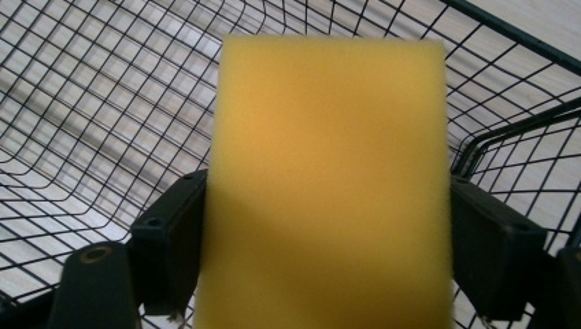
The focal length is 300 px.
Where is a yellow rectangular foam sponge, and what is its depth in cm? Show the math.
Pixel: (325, 241)
Endpoints: (207, 182), (447, 182)
Span in pixels = 447 - 207 = 240 px
True span ≈ 6.0 cm
Depth = focal length × true span / span in pixels = 300 × 6.0 / 240 = 7.5 cm
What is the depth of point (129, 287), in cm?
5.1
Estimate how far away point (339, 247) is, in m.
0.070
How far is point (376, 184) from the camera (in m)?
0.073
